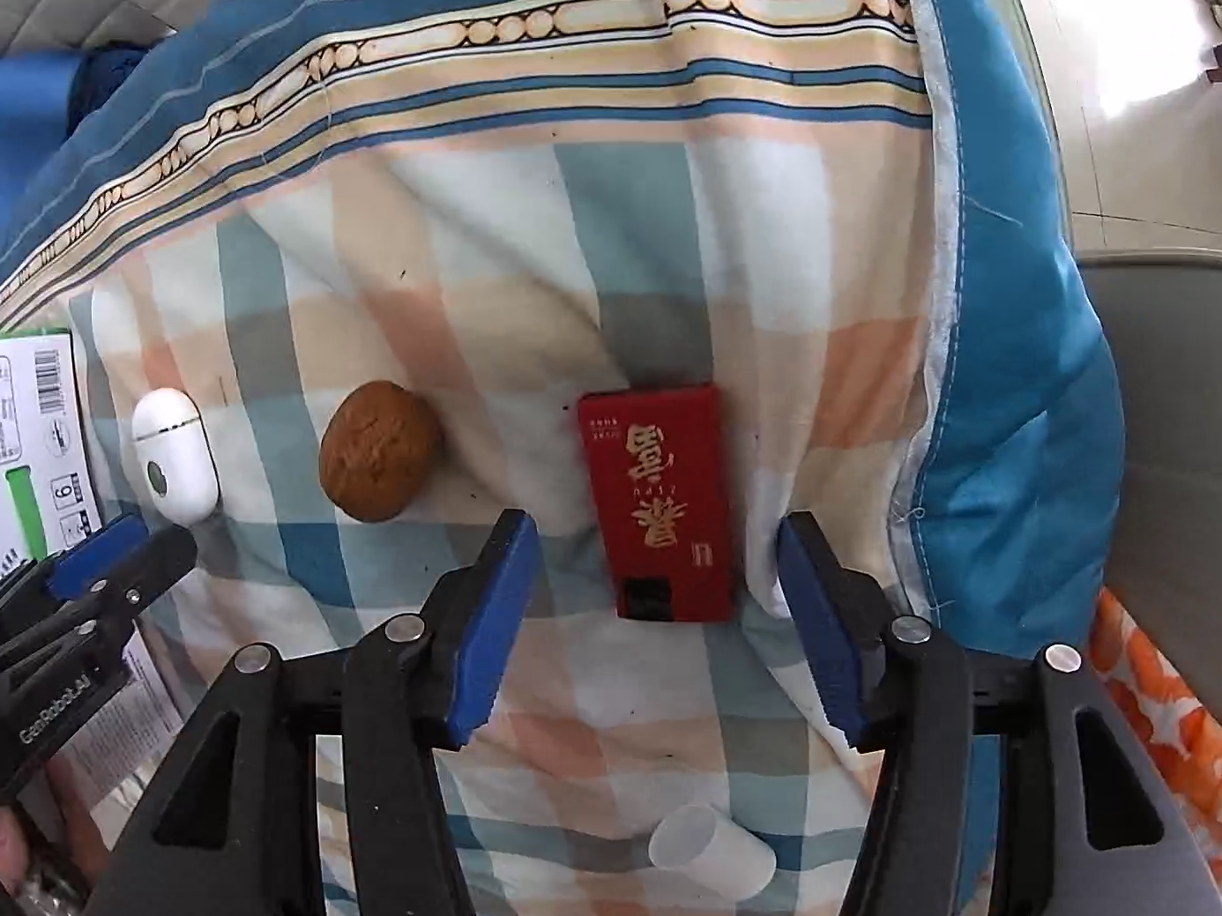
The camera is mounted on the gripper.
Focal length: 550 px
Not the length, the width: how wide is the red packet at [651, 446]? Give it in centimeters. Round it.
3 centimeters.
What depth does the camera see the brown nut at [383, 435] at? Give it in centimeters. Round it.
13 centimeters.
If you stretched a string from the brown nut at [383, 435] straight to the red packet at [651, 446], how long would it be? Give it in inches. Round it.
3 inches.
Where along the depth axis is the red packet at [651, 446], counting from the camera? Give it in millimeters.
125 millimeters.
